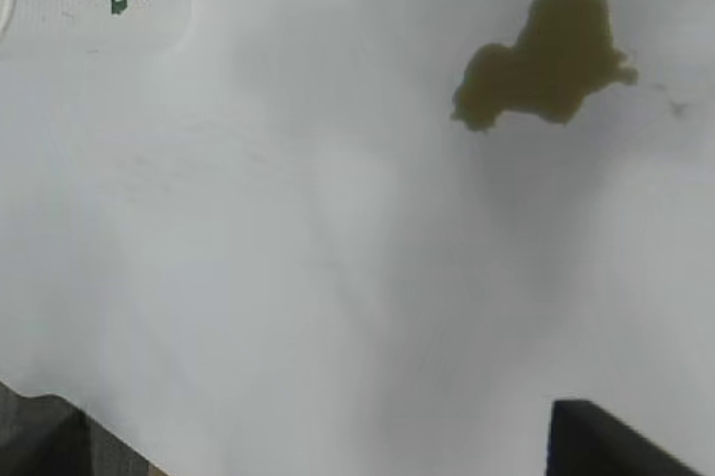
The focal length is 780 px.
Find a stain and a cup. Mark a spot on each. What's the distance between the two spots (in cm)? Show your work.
Stain: at (562, 60), depth ≈ 29.7 cm
Cup: at (48, 9), depth ≈ 32.7 cm
Difference across the image ≈ 20.5 cm
Depth difference = 32.7 − 29.7 = 3.0 cm
Straight-line distance = √(difference across the image² + depth difference²) = √(20.5² + 3.0²) = 20.7 cm
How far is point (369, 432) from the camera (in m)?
0.38
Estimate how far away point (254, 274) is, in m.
0.41
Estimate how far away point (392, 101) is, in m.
0.35
